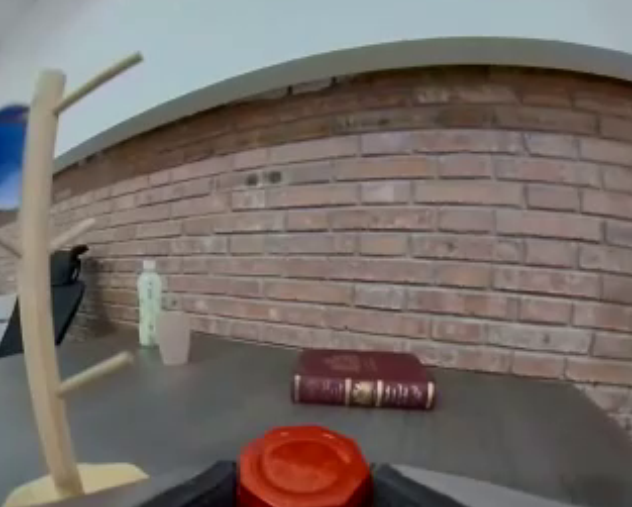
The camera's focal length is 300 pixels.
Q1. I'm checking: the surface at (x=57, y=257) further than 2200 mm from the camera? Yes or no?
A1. no

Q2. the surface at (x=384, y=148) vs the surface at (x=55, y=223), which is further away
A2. surface at (x=55, y=223)

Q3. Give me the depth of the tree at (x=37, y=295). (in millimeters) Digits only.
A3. 150

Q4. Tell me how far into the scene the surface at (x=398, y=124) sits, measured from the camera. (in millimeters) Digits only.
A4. 699

